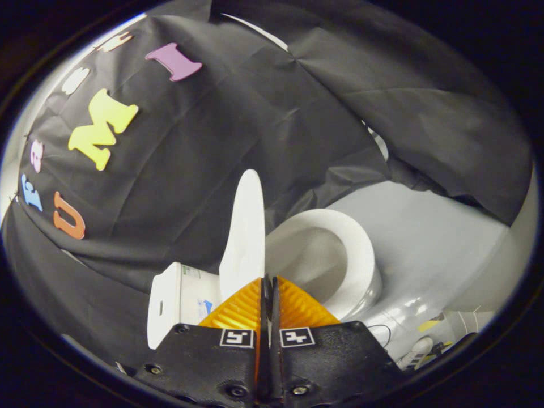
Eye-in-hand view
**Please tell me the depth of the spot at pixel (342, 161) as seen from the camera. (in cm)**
About 96.7 cm.

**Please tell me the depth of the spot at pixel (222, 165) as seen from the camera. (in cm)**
About 88.5 cm.

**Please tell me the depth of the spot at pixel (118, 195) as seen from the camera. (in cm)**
About 68.4 cm.

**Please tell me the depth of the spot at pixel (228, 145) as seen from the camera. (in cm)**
About 84.1 cm.

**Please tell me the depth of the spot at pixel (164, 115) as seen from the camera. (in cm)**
About 62.0 cm.

